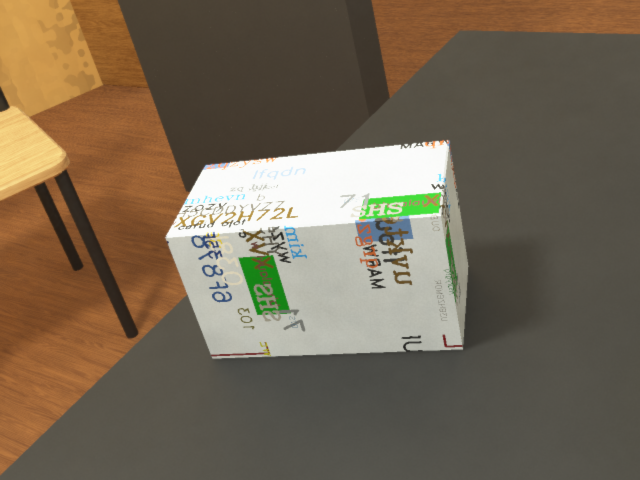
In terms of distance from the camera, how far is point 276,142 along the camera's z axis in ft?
6.82

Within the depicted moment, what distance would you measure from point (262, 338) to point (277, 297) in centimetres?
2.8

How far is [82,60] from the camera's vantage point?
3.18 metres

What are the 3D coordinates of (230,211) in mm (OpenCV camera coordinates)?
(-41, -13, 384)

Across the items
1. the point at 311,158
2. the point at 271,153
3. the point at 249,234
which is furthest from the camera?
the point at 271,153

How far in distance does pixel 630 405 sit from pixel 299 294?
147mm

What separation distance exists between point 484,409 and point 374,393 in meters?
0.05

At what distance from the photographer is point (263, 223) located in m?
0.37

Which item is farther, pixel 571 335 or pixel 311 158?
pixel 311 158

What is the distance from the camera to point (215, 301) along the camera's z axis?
15.60 inches

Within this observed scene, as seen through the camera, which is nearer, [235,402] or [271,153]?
[235,402]

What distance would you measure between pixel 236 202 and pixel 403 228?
83 mm

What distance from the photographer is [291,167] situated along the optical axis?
405mm

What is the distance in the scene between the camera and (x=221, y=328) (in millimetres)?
406

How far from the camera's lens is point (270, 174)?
1.326ft

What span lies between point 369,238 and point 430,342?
6.3 centimetres

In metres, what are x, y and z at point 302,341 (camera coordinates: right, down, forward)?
(-0.008, 0.048, 0.401)

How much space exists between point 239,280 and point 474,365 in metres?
0.11

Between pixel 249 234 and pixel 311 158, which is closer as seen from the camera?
pixel 249 234

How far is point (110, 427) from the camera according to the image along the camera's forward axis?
0.40 meters

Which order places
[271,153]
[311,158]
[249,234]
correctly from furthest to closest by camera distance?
[271,153] > [311,158] > [249,234]

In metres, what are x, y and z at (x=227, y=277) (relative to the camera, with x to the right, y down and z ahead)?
(-0.042, 0.017, 0.386)

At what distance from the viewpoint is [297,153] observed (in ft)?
6.76
